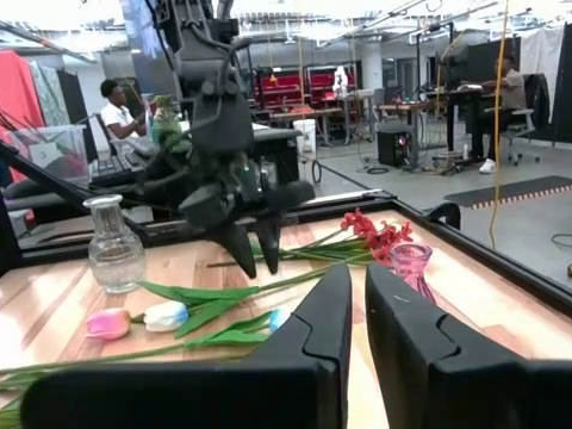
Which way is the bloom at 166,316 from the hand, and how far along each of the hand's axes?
Left by 19.3 cm, down by 21.1 cm and forward by 28.2 cm
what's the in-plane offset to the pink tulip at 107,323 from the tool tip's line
Left by 25.6 cm and down by 21.3 cm
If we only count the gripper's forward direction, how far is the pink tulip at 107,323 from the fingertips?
27.0 cm
